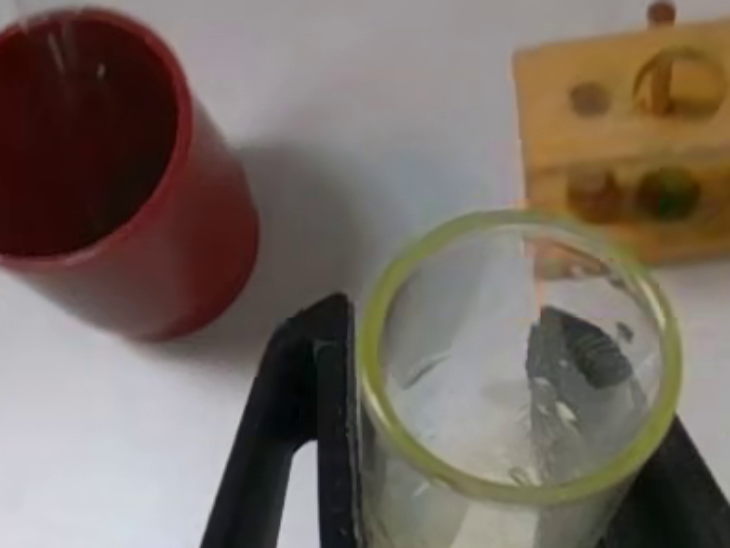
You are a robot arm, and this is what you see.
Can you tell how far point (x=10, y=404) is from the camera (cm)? About 42.3 cm.
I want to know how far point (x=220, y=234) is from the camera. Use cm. 37.8 cm, roughly.
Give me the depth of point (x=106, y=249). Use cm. That's 33.0 cm.
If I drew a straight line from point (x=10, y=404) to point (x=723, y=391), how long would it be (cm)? My estimate is 24.4 cm.
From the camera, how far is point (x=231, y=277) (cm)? The camera is 40.2 cm from point (x=231, y=277).
